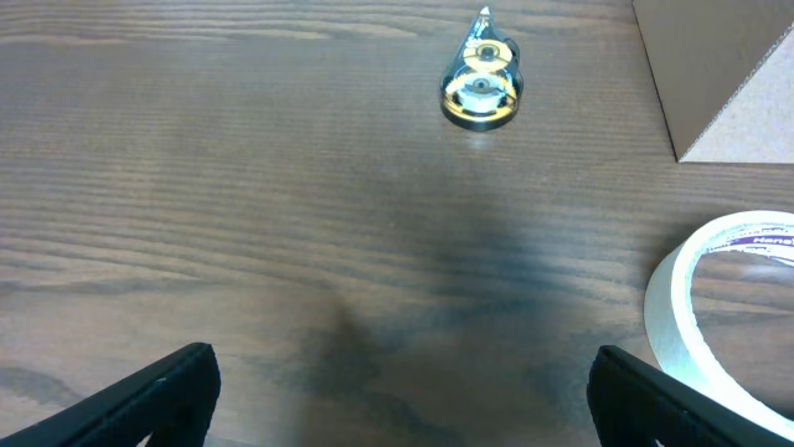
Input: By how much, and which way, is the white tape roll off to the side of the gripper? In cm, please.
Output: right: 14.9 centimetres
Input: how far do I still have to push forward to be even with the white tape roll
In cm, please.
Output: 7.8 centimetres
